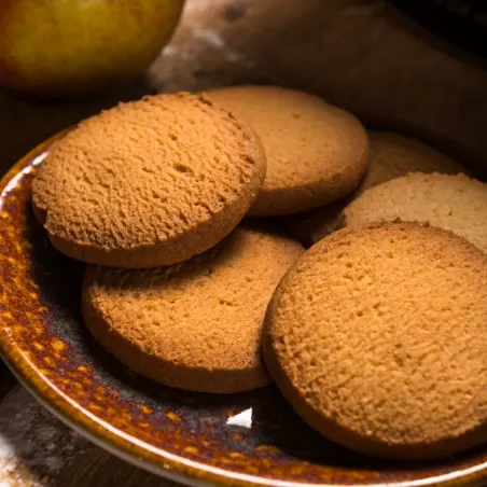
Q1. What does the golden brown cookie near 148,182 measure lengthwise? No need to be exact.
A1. 6 cm

